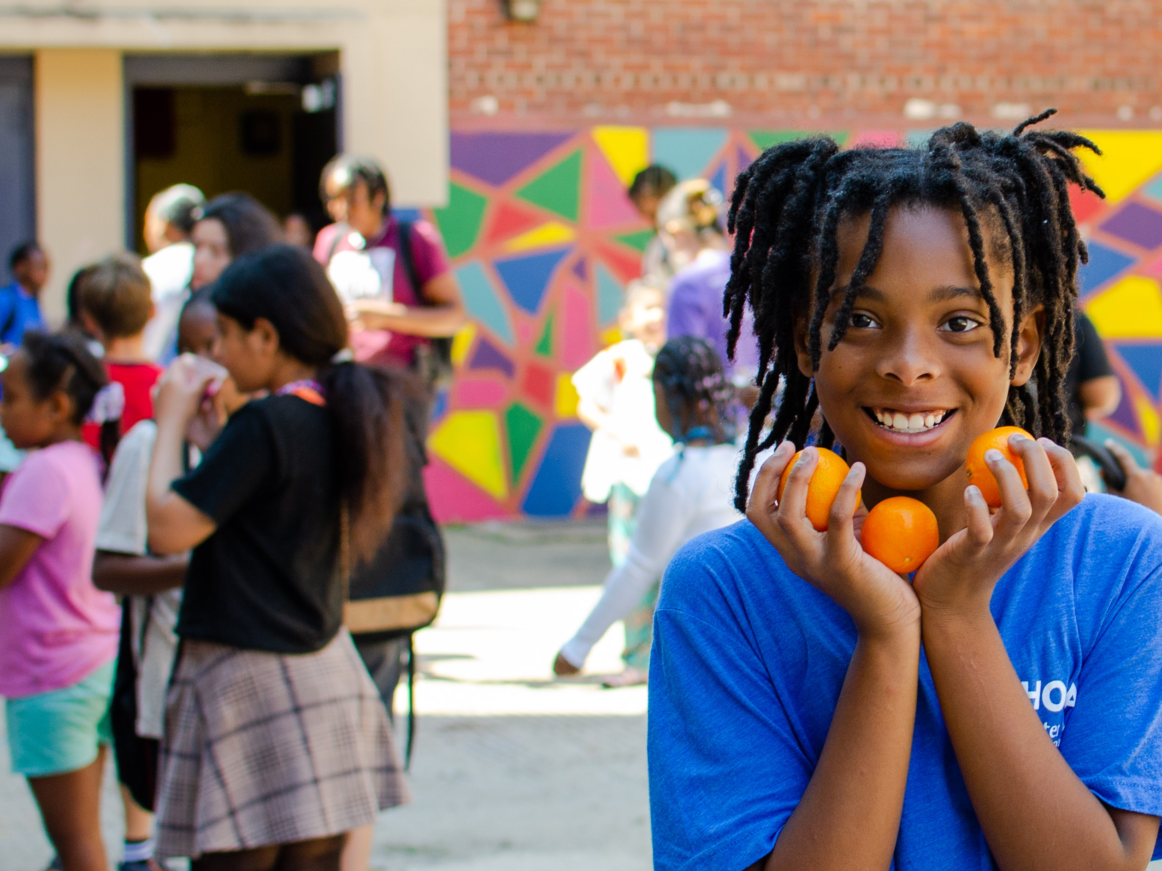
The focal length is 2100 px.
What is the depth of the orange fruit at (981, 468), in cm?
182.1
